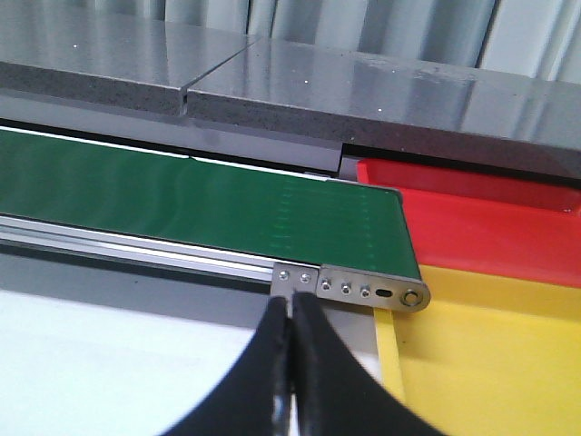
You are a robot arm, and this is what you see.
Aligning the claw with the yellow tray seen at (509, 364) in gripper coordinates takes 6.6in to the right and 6.6in down.
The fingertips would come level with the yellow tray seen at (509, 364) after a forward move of 7.4in.
